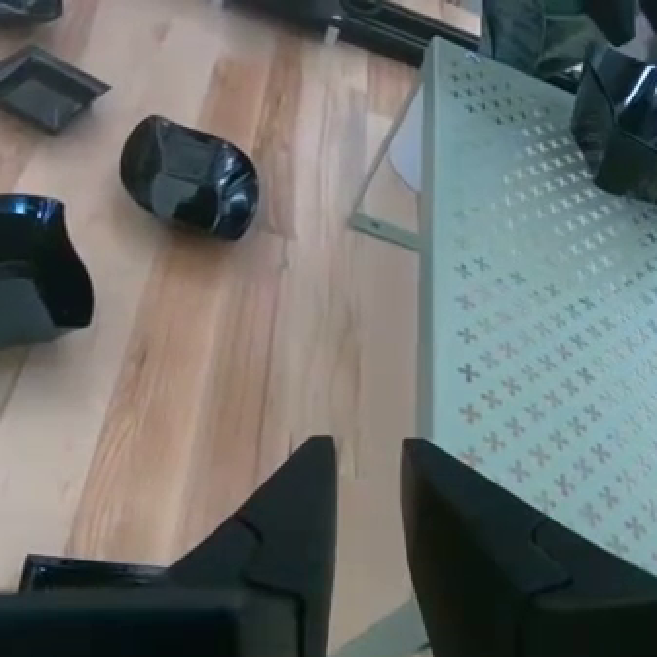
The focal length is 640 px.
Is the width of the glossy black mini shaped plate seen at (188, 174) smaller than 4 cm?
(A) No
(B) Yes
A
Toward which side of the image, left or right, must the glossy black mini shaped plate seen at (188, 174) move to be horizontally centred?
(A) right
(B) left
A
